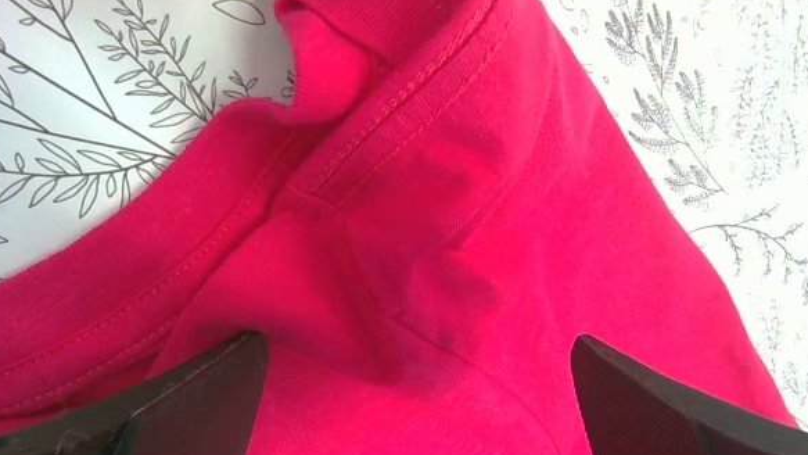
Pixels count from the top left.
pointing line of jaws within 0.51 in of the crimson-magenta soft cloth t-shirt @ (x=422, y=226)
no

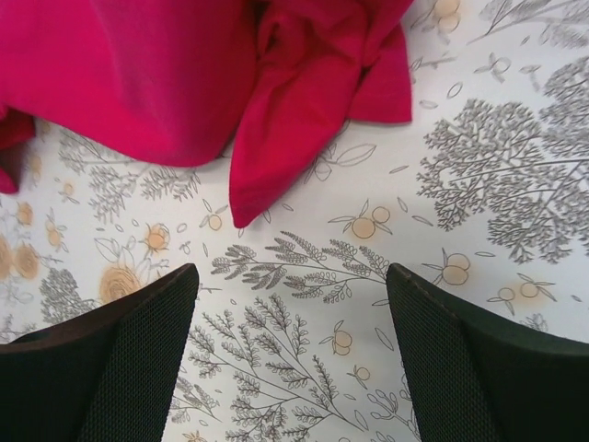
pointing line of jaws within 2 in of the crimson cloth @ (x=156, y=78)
no

